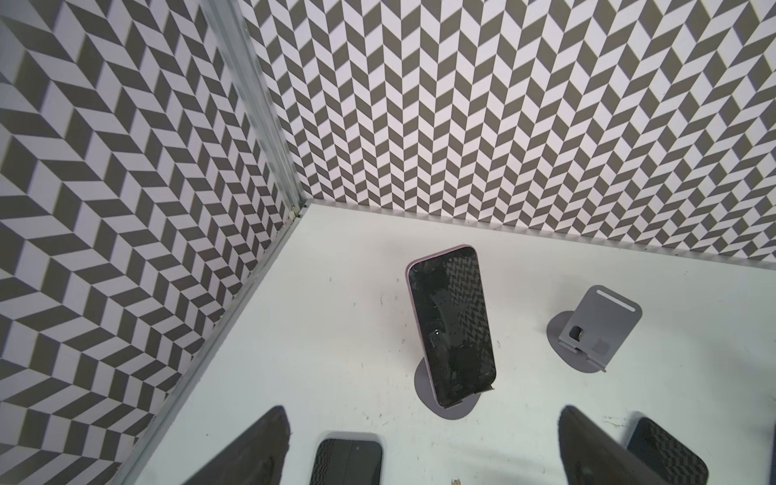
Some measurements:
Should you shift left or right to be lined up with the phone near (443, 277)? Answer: right
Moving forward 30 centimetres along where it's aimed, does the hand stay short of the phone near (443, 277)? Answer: no
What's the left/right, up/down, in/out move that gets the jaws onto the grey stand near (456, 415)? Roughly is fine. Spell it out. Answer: six centimetres to the right, twenty-two centimetres down, fifteen centimetres forward
